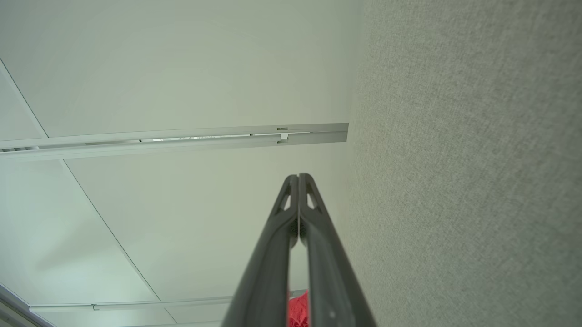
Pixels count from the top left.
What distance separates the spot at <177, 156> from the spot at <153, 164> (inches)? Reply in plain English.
About 3.8 inches.
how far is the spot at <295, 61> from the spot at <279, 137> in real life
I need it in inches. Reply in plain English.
They're about 9.7 inches apart.
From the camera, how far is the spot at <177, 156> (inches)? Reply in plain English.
Somewhere near 31.0 inches.
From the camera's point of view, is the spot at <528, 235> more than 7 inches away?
No.
